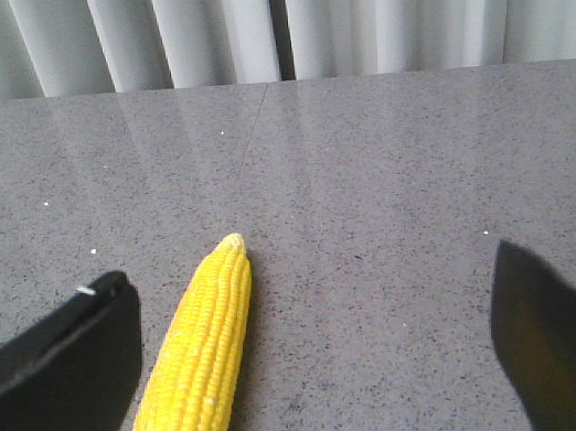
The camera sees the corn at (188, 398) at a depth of 29.4 centimetres.
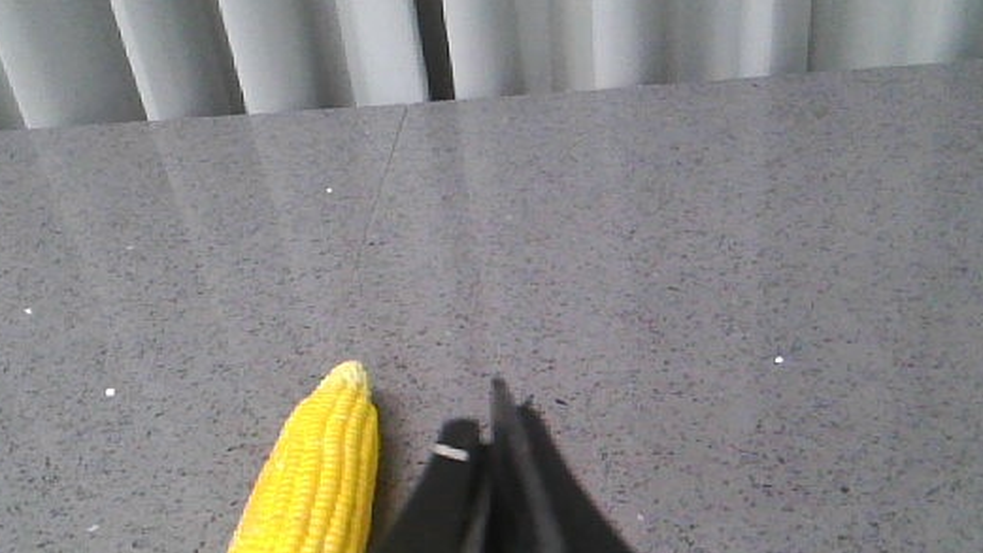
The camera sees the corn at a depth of 32.8 centimetres.
